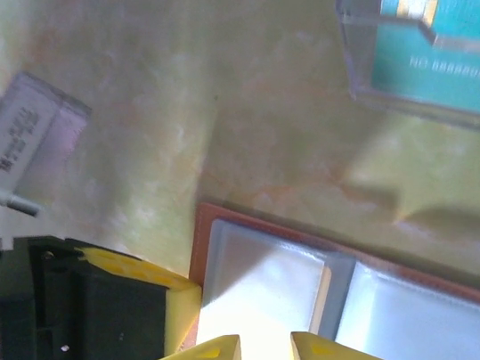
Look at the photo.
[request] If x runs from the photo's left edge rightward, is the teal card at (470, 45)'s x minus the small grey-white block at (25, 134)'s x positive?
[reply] yes
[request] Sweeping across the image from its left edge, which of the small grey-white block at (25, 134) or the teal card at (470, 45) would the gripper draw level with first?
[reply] the small grey-white block
